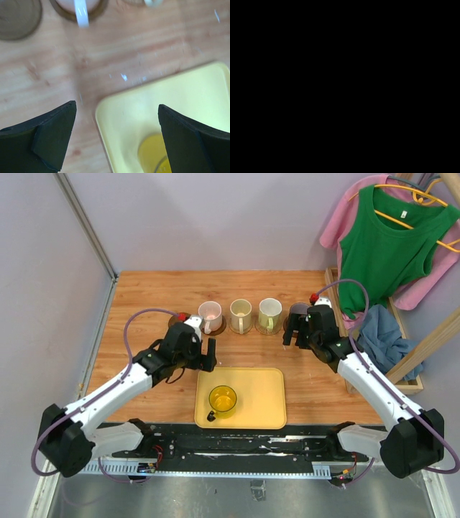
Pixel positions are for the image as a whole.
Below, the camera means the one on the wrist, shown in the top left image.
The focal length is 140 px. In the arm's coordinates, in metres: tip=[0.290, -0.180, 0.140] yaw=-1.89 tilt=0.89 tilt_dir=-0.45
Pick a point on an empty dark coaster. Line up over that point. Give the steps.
Empty dark coaster: at (14, 18)
Where the gripper would land: (106, 97)
Error right in the picture ~ -0.162 m
Error up in the picture ~ 0.132 m
Picture right, in the arm's axes = (cos(yaw), sin(yaw)) = (cos(-1.89), sin(-1.89)) = (-0.314, -0.949)
Picture up, in the arm's axes = (-sin(yaw), cos(yaw)) = (0.949, -0.314)
Move = error right * picture right + error up * picture up = -0.162 * (-0.314, -0.949) + 0.132 * (0.949, -0.314) = (0.176, 0.112) m
Goal = tip + move = (0.290, -0.180) + (0.176, 0.112) = (0.466, -0.068) m
Distance to move = sqrt(0.176**2 + 0.112**2) = 0.209 m
Already lined up (within 0.02 m)? 0.209 >= 0.02, so no
